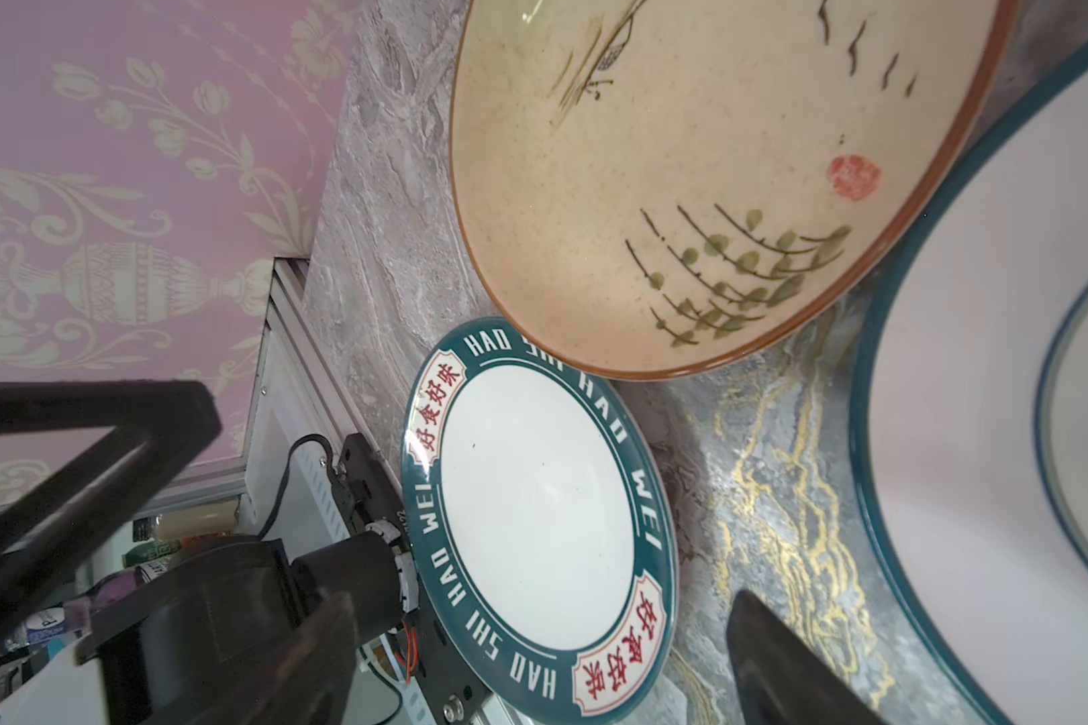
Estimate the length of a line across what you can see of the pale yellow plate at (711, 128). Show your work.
Actual size ≈ 16.8 cm
Opposite edges: (452, 173), (944, 173)
Apparent size = 944 - 452 = 492 px
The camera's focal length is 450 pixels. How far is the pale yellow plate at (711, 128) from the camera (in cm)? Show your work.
Distance = focal length · actual size / apparent size = 450 · 16.8 / 492 = 15.4 cm
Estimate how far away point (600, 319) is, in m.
0.176
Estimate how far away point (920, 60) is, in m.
0.106
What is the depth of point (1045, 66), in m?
0.106
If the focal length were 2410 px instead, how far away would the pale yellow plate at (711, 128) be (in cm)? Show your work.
Distance = focal length · actual size / apparent size = 2410 · 16.8 / 492 = 82.3 cm
